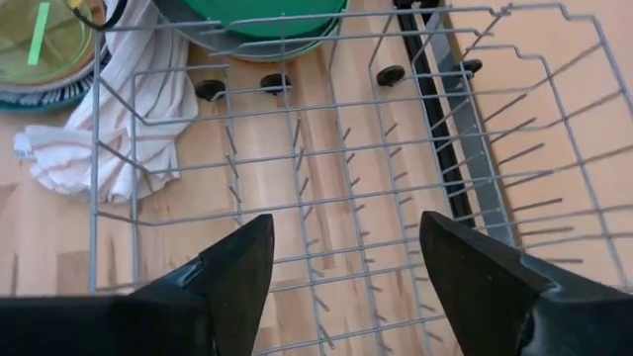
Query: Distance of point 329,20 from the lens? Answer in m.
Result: 0.450 m
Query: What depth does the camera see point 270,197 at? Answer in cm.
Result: 45.7 cm
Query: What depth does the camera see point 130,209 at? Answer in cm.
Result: 42.9 cm
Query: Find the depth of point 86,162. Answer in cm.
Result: 42.4 cm
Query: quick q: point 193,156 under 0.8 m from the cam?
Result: yes
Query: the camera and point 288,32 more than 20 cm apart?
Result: yes
